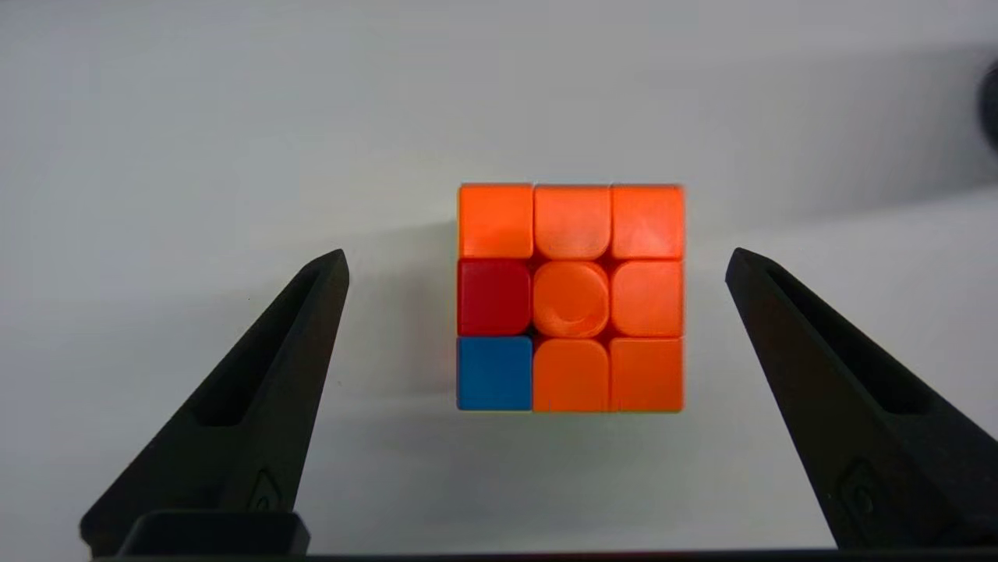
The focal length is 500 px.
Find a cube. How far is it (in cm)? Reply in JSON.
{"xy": [571, 296], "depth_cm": 10.7}
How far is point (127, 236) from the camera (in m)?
0.187
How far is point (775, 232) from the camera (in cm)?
18.8
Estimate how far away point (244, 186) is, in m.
0.188
